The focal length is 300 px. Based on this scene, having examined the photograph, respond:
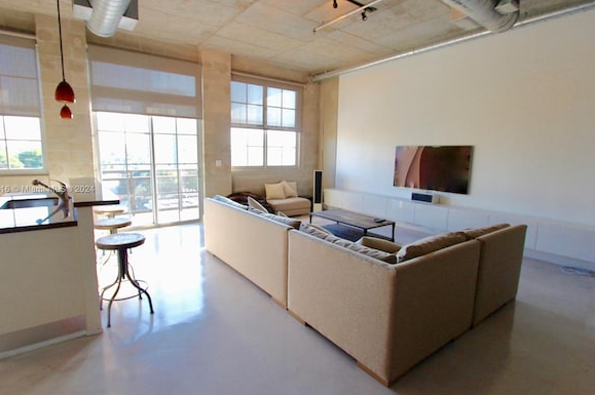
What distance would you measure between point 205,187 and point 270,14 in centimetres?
319

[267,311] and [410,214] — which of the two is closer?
[267,311]

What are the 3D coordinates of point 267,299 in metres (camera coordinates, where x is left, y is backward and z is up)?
(0.28, -2.87, -0.96)

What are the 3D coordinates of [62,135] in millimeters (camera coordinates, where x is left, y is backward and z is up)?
(3462, -4318, 909)

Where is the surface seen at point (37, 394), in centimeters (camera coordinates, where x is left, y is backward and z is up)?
(147, -170, -112)

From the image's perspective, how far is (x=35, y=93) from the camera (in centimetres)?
411

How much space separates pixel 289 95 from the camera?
6.84m

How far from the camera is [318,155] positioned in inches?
294

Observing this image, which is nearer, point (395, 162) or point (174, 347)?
point (174, 347)

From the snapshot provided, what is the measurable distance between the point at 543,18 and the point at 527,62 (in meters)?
0.64

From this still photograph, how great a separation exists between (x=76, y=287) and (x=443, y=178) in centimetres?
504

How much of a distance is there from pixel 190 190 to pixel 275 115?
2.51 metres

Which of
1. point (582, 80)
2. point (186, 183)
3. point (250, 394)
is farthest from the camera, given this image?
point (186, 183)

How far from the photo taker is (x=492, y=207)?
4.55 m

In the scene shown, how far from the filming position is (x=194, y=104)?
5448 millimetres

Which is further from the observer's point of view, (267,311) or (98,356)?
(267,311)

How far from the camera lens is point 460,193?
484 cm

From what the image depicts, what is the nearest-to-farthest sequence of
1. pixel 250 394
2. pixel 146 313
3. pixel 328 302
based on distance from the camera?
1. pixel 250 394
2. pixel 328 302
3. pixel 146 313

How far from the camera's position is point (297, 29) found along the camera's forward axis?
441cm

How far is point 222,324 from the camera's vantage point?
244cm

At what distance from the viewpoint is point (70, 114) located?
346 centimetres

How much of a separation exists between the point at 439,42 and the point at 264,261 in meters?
4.21

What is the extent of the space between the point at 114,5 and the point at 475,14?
142 inches
